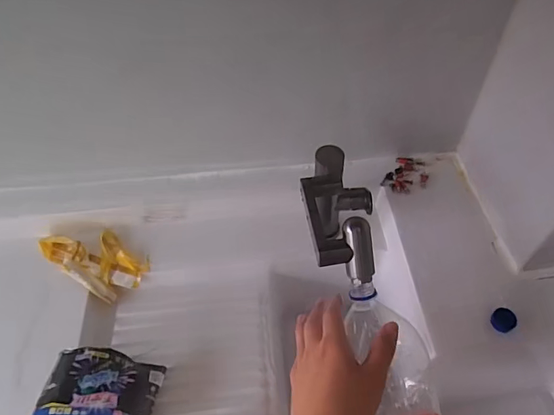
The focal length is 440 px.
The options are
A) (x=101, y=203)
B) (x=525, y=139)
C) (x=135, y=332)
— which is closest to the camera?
(x=525, y=139)

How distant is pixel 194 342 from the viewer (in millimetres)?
623

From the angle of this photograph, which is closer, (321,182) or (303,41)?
(321,182)

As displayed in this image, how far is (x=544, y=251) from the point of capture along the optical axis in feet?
1.776

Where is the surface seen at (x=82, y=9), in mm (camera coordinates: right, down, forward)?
(-253, -259, 595)

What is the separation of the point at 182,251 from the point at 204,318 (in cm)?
11.3

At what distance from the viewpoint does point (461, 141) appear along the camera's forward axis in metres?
0.695

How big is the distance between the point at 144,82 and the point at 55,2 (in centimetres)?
14.2

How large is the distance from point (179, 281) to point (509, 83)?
538mm

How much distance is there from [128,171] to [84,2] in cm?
23.7

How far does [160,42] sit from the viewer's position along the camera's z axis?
64.5cm

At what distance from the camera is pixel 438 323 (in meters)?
0.557

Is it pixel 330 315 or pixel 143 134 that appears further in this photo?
pixel 143 134

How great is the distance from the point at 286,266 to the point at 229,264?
0.089 meters

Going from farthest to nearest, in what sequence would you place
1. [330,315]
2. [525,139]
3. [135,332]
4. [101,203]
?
[101,203], [135,332], [525,139], [330,315]

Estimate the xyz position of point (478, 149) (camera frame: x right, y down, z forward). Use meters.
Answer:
(0.303, -0.087, 0.642)

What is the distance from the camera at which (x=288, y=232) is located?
0.714 metres

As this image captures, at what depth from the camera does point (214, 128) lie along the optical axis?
2.313 ft

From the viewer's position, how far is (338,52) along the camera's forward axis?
67.6 cm

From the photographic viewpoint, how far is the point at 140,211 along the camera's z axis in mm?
708

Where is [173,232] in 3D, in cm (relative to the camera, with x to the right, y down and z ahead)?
(-16.1, 3.9, 70.2)

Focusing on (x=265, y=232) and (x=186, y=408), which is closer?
(x=186, y=408)

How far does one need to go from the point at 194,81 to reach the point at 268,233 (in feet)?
0.853
